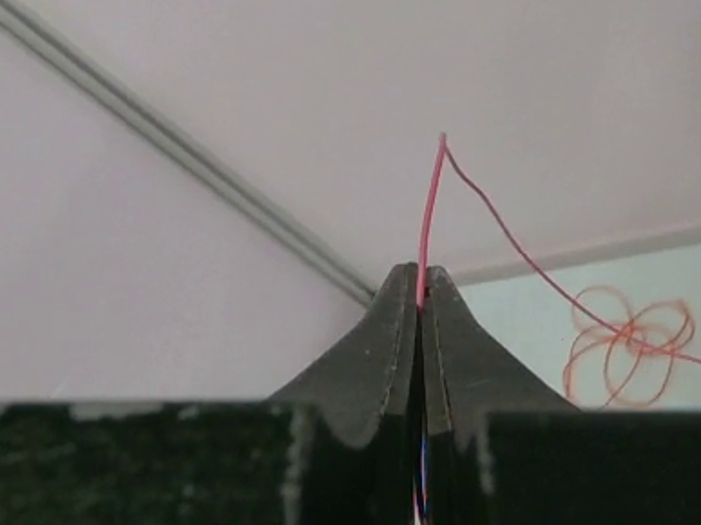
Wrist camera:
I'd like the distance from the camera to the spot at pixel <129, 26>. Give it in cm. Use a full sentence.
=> The spot at pixel <129, 26> sits 78 cm from the camera.
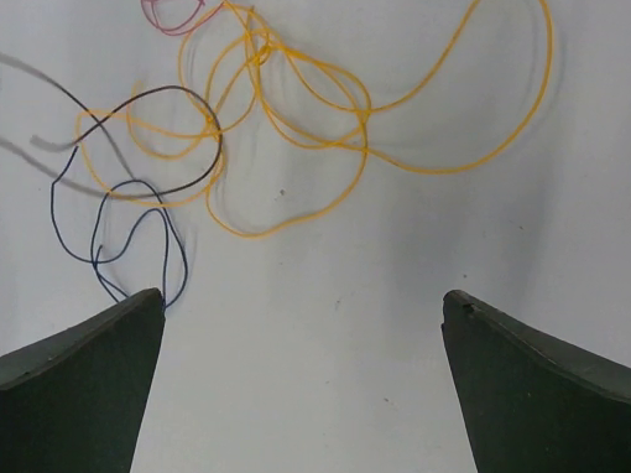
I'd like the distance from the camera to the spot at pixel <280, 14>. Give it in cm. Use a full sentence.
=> The spot at pixel <280, 14> sits 32 cm from the camera.
